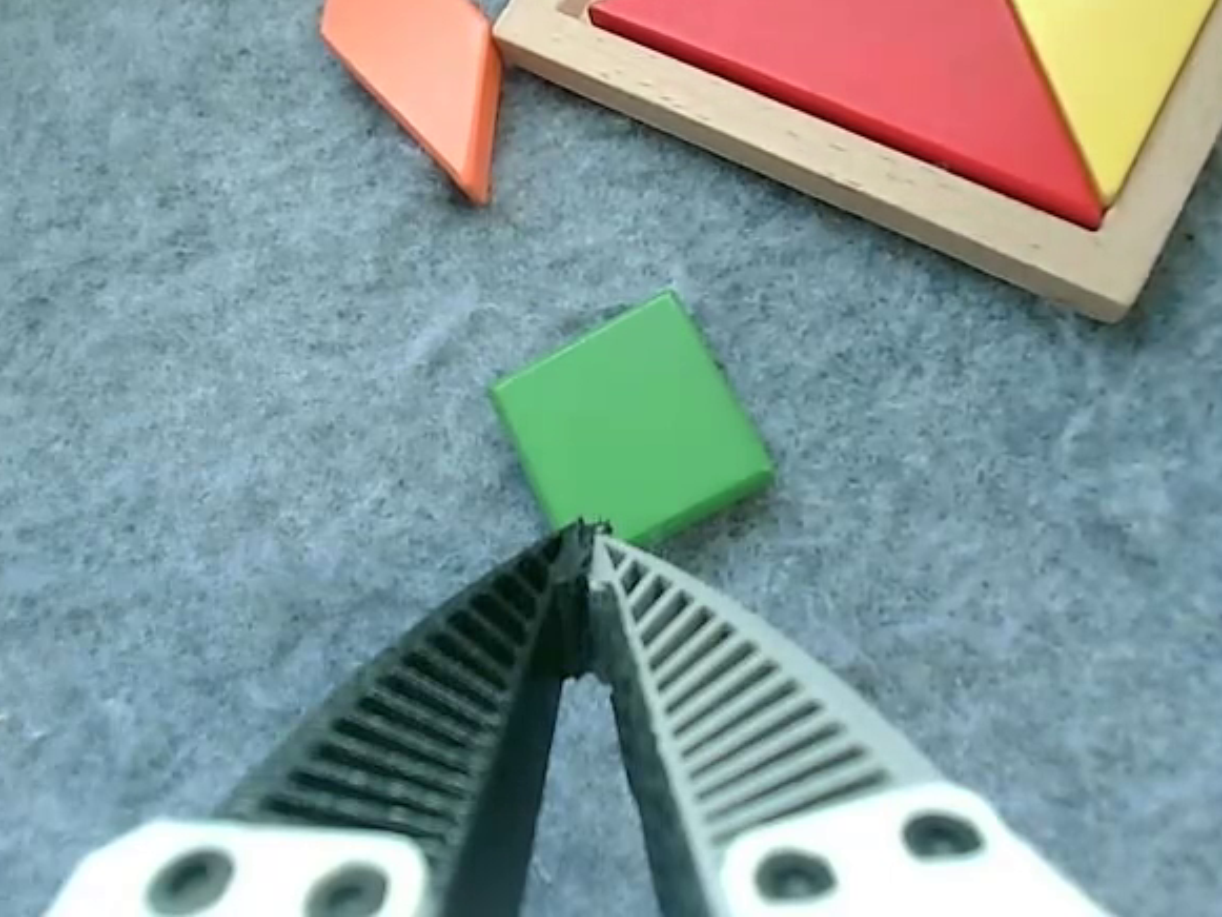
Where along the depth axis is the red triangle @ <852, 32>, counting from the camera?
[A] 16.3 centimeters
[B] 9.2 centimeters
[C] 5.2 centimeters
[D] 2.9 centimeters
[A]
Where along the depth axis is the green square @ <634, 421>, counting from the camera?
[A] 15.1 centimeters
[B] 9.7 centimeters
[A]
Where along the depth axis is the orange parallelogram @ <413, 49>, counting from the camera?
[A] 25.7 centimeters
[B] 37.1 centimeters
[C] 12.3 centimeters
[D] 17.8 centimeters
[D]
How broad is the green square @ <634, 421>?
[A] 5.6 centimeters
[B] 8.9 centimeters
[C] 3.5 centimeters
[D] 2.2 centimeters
[C]
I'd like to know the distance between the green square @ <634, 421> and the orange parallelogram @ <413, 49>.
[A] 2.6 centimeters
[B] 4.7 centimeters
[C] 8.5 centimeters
[C]
